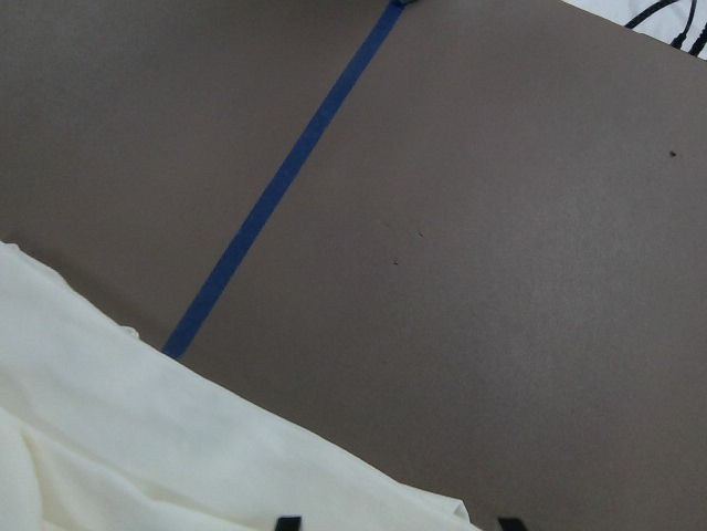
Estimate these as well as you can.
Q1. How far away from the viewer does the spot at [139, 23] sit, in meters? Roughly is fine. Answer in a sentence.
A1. Measured from the camera, the spot at [139, 23] is 0.31 meters away.

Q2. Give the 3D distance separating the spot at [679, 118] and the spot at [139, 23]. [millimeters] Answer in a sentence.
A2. As the crow flies, the spot at [679, 118] to the spot at [139, 23] is 328 millimeters.

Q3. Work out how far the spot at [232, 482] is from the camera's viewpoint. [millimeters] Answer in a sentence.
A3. The estimated depth of the spot at [232, 482] from the camera is 216 millimeters.

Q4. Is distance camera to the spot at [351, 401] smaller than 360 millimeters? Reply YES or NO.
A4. YES

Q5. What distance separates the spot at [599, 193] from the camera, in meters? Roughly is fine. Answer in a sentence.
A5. From where the picture was taken, the spot at [599, 193] is about 0.28 meters away.

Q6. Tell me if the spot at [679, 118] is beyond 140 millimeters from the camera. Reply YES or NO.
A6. YES

